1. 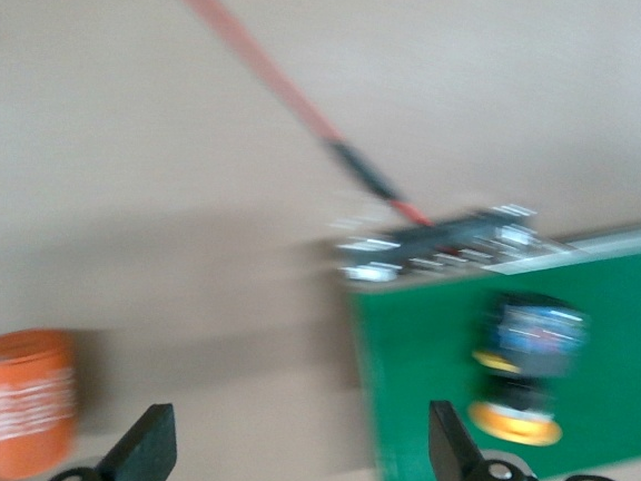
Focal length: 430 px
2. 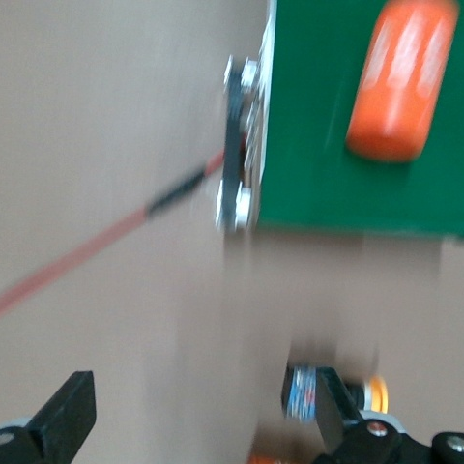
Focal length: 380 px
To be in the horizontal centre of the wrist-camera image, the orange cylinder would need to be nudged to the left.
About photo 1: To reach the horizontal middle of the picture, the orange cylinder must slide right.
